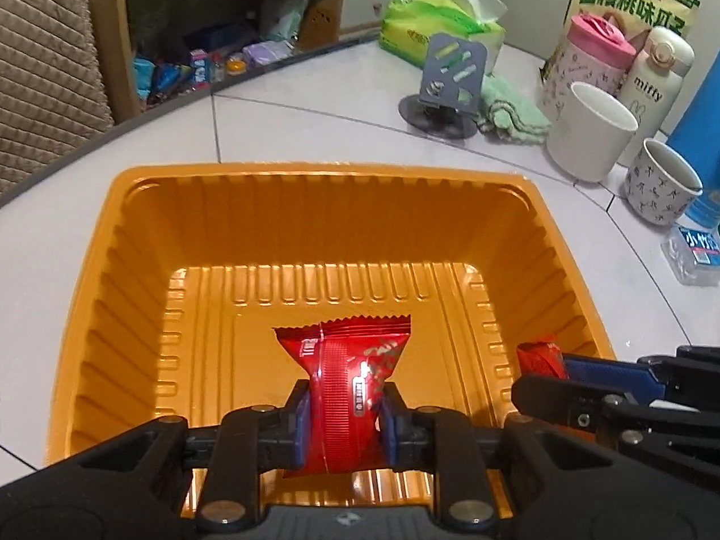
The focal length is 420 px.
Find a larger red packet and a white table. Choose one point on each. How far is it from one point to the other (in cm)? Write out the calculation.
Larger red packet: pixel (345, 376), depth ≈ 14.1 cm
White table: pixel (303, 132), depth ≈ 37.5 cm
Gap in the image plane ≈ 17.9 cm
Depth gap = 37.5 - 14.1 = 23.4 cm
Distance = sqrt(gap in the image plane^2 + depth gap^2) = sqrt(17.9^2 + 23.4^2) = 29.5 cm
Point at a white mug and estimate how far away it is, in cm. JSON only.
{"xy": [591, 138], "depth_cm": 35.1}
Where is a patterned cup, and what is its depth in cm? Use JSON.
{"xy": [662, 188], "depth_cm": 33.5}
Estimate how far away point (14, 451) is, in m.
0.179
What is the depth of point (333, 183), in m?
0.246
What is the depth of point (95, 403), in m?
0.159
